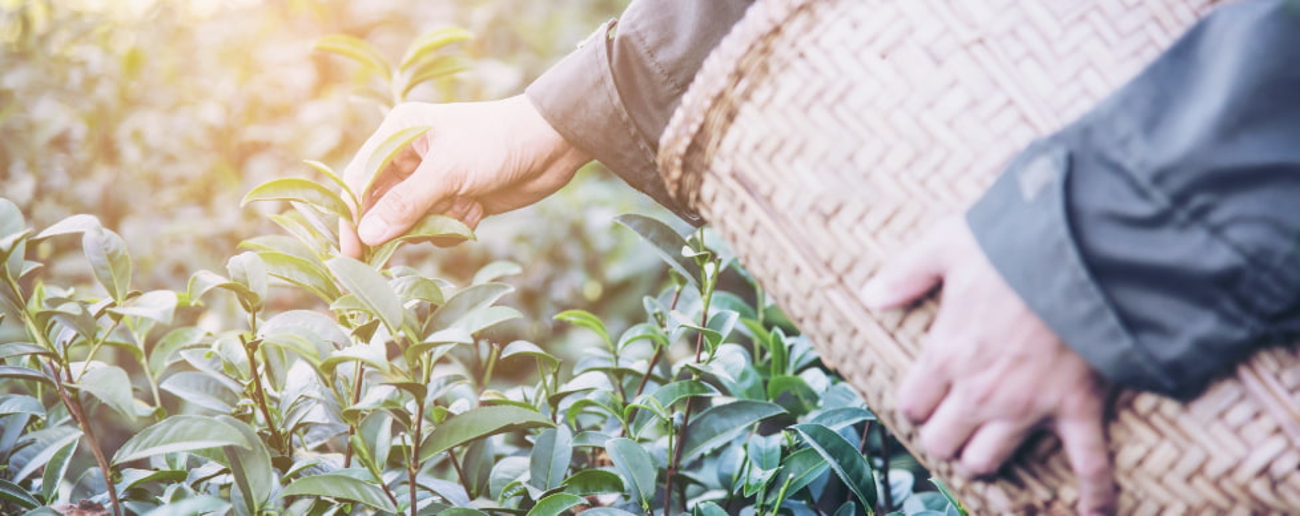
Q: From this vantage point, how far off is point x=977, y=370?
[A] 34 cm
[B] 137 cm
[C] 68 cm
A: C
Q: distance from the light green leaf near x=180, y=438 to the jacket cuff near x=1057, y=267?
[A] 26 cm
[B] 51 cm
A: B
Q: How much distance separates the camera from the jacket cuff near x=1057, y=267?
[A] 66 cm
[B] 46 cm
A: A
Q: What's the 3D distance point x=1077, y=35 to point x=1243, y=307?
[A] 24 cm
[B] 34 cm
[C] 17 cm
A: C
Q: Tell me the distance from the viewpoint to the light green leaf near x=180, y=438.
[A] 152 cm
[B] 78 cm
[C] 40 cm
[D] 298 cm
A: B
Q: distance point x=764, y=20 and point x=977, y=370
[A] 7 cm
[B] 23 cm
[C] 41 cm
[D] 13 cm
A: B
